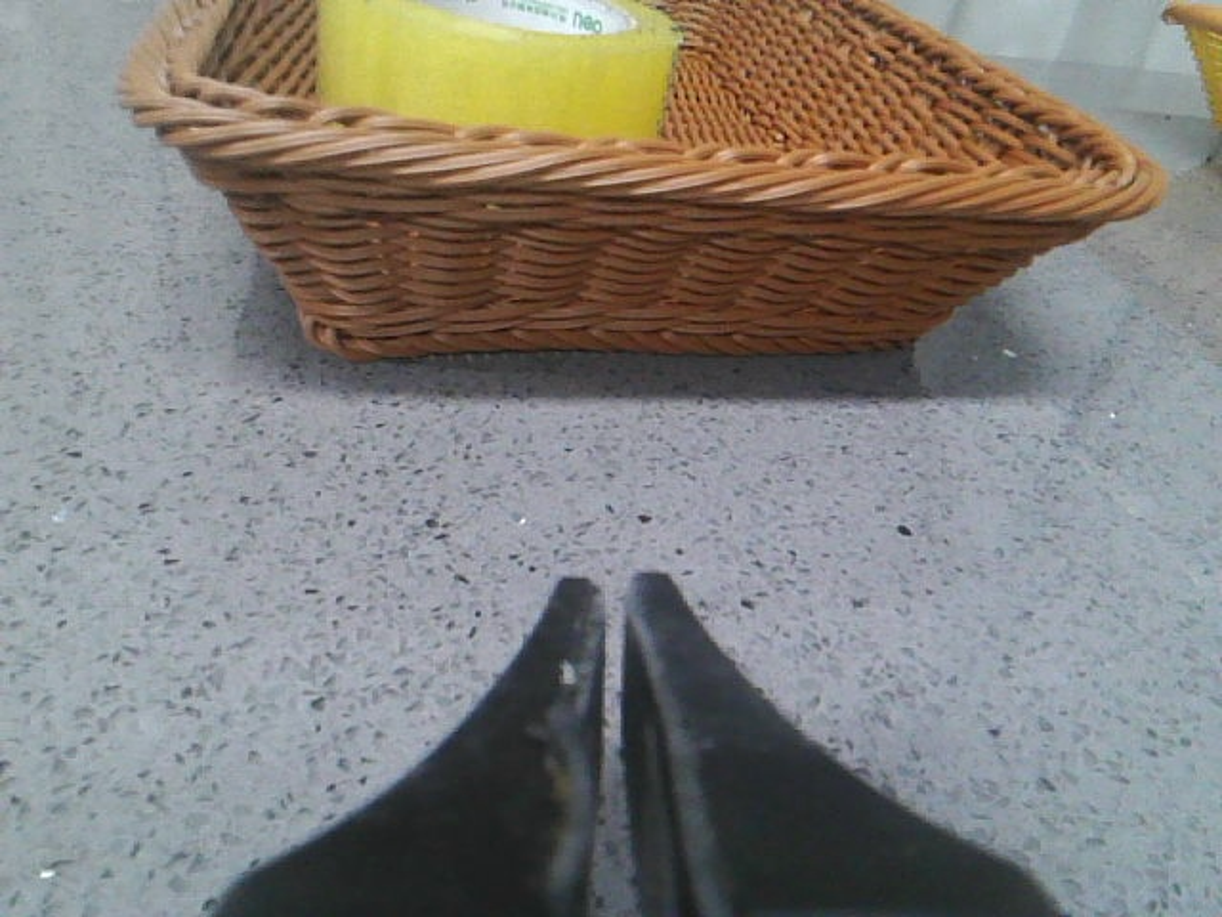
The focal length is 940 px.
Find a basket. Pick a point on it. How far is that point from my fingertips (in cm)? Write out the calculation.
Where the fingertips would meet: pixel (608, 688), depth ≈ 11.6 cm
Basket: pixel (650, 228), depth ≈ 20.7 cm
Forward = object depth - fingertip depth = 20.7 - 11.6 = 9.1 cm
Right of the fingertips ≈ 0.9 cm
Down from the fingertips ≈ -7.5 cm
Distance = √(forward² + right² + down²) = √(9.1² + 0.9² + (-7.5)²) = 11.8 cm
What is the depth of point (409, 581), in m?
0.180
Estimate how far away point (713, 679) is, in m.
0.085
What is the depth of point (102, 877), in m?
0.129
